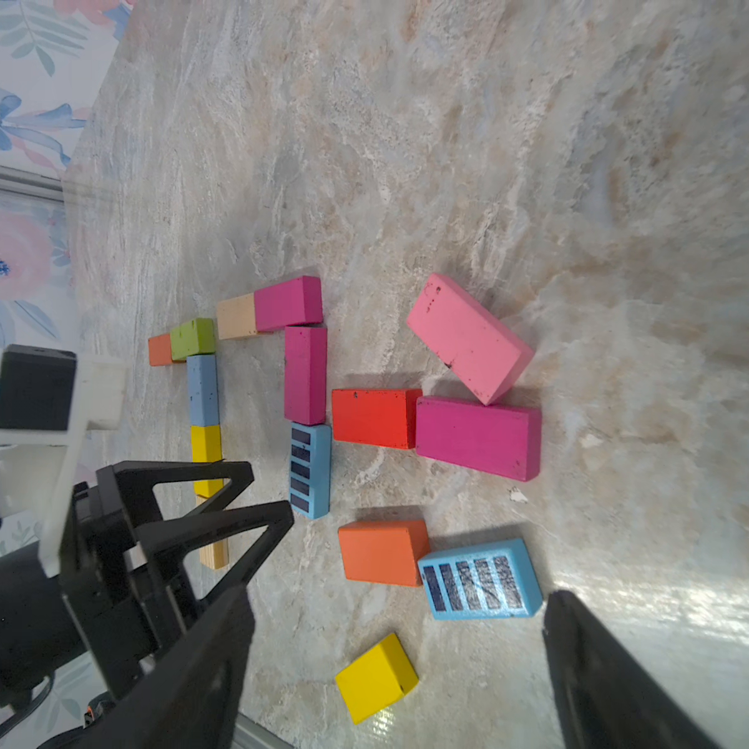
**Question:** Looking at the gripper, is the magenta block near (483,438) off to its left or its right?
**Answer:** right

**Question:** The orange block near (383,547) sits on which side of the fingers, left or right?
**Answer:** left

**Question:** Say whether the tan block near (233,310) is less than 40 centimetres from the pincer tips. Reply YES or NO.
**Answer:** YES

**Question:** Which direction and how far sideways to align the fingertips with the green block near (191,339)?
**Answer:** left by 19.9 centimetres

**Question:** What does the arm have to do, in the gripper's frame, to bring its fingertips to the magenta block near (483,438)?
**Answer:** right by 3.5 centimetres, down by 2.4 centimetres, forward by 10.0 centimetres

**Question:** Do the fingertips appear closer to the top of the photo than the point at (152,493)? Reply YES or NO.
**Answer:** NO

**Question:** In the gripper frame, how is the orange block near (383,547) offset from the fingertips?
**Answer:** left by 1.4 centimetres, down by 10.2 centimetres, forward by 11.2 centimetres

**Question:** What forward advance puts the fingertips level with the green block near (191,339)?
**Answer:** 29.5 centimetres

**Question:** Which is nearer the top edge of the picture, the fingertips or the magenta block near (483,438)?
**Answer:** the magenta block near (483,438)

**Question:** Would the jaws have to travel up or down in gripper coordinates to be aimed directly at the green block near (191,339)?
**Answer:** down

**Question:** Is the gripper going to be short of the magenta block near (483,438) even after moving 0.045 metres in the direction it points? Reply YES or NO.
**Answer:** YES

